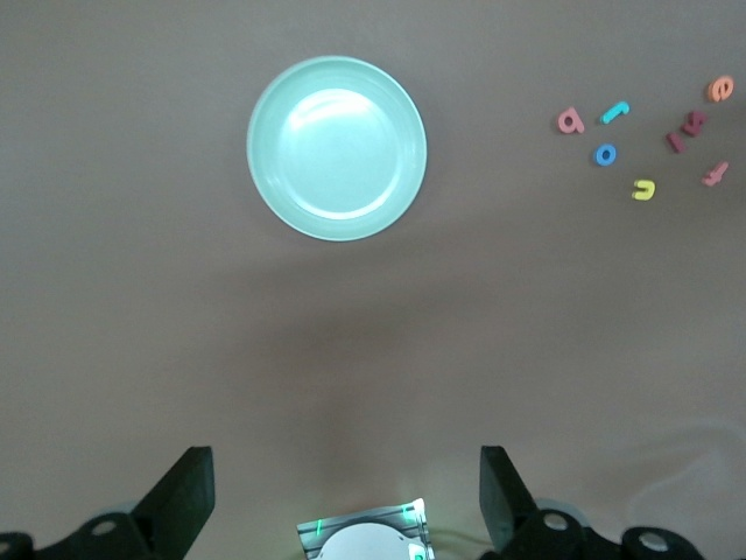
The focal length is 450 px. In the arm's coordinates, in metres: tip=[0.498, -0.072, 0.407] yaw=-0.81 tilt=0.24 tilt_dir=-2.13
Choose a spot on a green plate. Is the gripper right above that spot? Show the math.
Green plate: pixel (338, 145)
Where the gripper would land: (346, 233)
Offset right in the image ≈ -0.006 m
Offset up in the image ≈ 0.100 m
Image right, in the arm's axes = (cos(yaw), sin(yaw)) = (cos(-0.81), sin(-0.81)) = (0.689, -0.724)
Image up, in the arm's axes = (-sin(yaw), cos(yaw)) = (0.724, 0.689)
Move = offset right × image right + offset up × image up = -0.006 × (0.689, -0.724) + 0.100 × (0.724, 0.689) = (0.068, 0.073) m
Goal = tip + move = (0.498, -0.072) + (0.068, 0.073) = (0.566, 0.001) m
Length of the move = √(0.068² + 0.073²) = 0.100 m
Lined up (within 0.02 m)? 0.100 ≥ 0.02, so no
